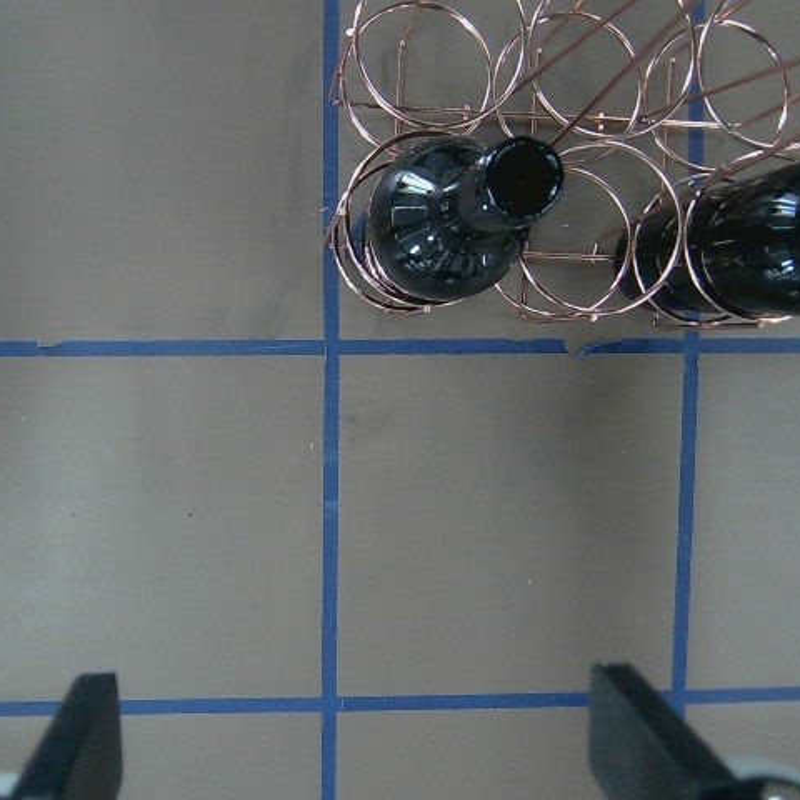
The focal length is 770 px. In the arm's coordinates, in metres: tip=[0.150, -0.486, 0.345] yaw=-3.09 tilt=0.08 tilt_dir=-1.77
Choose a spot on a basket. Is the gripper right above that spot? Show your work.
Basket: at (420, 75)
Spot straight below the gripper: (302, 481)
Offset right in the image ≈ 0.081 m
Offset up in the image ≈ 0.260 m
Image right, in the arm's axes = (cos(yaw), sin(yaw)) = (cos(-3.09), sin(-3.09)) = (-0.999, -0.052)
Image up, in the arm's axes = (-sin(yaw), cos(yaw)) = (0.052, -0.999)
Move = offset right × image right + offset up × image up = 0.081 × (-0.999, -0.052) + 0.260 × (0.052, -0.999) = (-0.067, -0.264) m
Goal = tip + move = (0.150, -0.486) + (-0.067, -0.264) = (0.083, -0.750) m
Length of the move = √((-0.067)² + (-0.264)²) = 0.272 m
Lined up (within 0.02 m)? 0.272 ≥ 0.02, so no
